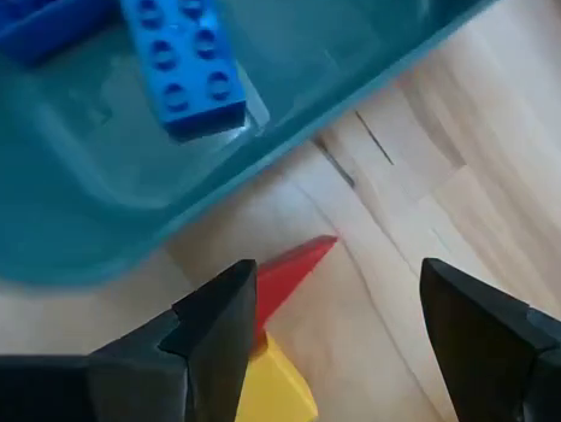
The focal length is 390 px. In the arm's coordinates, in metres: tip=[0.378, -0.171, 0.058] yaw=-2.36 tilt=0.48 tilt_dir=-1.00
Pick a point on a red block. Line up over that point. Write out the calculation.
Red block: at (291, 271)
Where the gripper would land: (319, 273)
Error right in the picture ≈ -0.010 m
Error up in the picture ≈ 0.000 m
Picture right, in the arm's axes = (cos(yaw), sin(yaw)) = (cos(-2.36), sin(-2.36)) = (-0.710, -0.704)
Picture up, in the arm's axes = (-sin(yaw), cos(yaw)) = (0.704, -0.710)
Move = error right × picture right + error up × picture up = -0.010 × (-0.710, -0.704) + 0.000 × (0.704, -0.710) = (0.007, 0.007) m
New position = tip + move = (0.378, -0.171) + (0.007, 0.007) = (0.385, -0.164) m
Length of the move = √(0.007² + 0.007²) = 0.010 m
Lined up before the move (within 0.02 m)? 0.010 < 0.02, so yes
